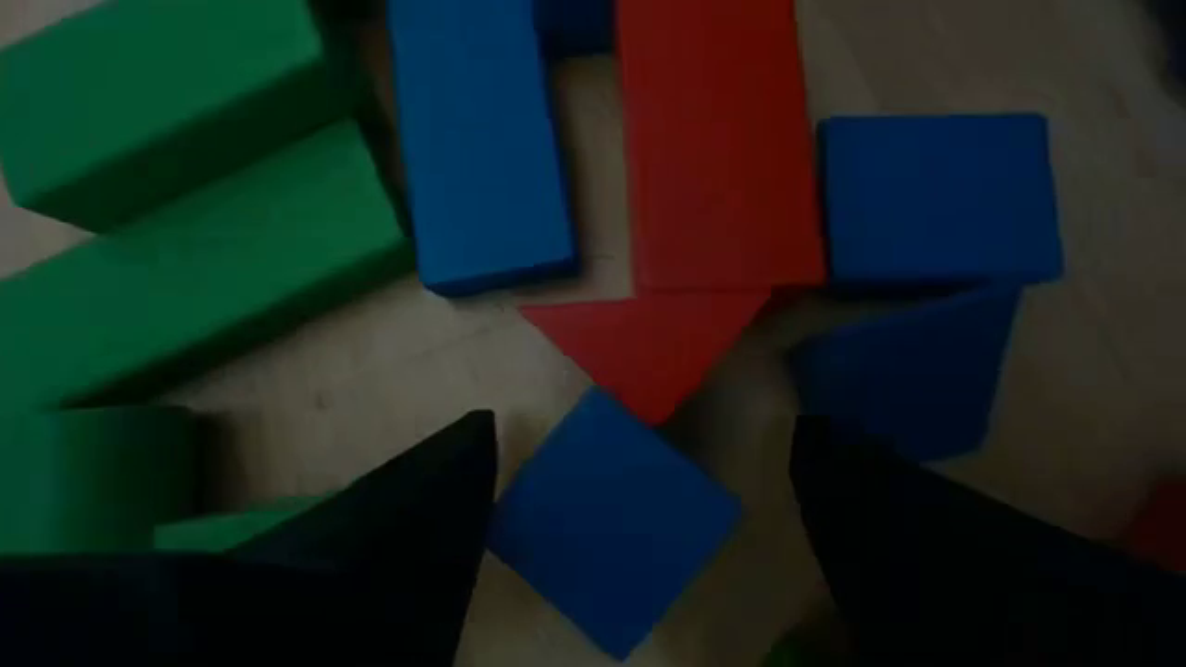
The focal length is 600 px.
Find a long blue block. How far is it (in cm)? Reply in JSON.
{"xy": [936, 178], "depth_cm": 10.1}
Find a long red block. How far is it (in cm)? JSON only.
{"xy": [718, 128], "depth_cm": 9.7}
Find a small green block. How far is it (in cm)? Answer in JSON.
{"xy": [158, 89], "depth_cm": 10.2}
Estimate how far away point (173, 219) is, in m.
0.115
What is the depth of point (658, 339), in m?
0.095
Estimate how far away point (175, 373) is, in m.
0.121
